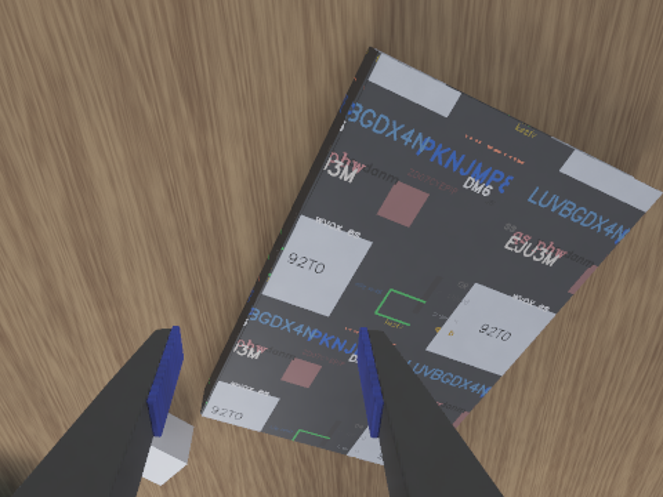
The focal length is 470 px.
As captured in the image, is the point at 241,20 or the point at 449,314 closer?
the point at 241,20

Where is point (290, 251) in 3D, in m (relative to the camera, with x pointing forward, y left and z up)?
(0.218, 0.019, -0.002)

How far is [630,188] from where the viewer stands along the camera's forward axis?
220 millimetres

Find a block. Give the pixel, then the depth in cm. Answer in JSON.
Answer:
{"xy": [169, 450], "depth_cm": 27.0}

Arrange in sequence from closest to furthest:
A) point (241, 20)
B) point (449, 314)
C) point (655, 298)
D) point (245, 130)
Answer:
1. point (241, 20)
2. point (245, 130)
3. point (449, 314)
4. point (655, 298)

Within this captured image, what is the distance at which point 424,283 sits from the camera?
234 millimetres

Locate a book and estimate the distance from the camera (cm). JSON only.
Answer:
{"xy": [416, 257], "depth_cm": 22.6}

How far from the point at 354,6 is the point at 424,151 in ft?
0.211

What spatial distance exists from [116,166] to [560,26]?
7.84 inches

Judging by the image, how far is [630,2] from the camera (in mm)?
201

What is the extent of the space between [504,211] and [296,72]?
0.111 meters

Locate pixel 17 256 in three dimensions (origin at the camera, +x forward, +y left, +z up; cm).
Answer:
(22.5, 15.9, -0.4)

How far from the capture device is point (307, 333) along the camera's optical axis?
0.795 feet

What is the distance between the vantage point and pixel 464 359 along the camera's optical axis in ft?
0.859

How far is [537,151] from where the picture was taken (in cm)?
20.6

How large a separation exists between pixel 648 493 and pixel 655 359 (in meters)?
0.142

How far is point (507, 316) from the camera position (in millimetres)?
250

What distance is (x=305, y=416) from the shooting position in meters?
0.272
